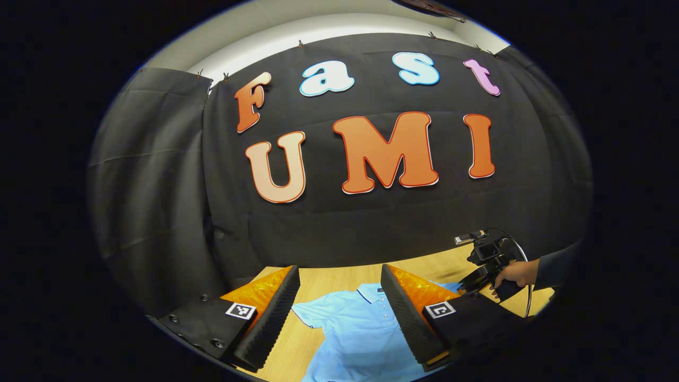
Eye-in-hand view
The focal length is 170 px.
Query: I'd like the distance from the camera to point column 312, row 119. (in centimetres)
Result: 64.1
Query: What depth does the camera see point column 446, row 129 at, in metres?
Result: 0.536
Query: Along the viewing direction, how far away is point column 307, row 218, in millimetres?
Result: 733
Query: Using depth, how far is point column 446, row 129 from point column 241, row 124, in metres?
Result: 0.978
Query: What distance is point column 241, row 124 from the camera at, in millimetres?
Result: 719
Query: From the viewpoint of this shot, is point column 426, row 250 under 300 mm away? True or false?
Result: False
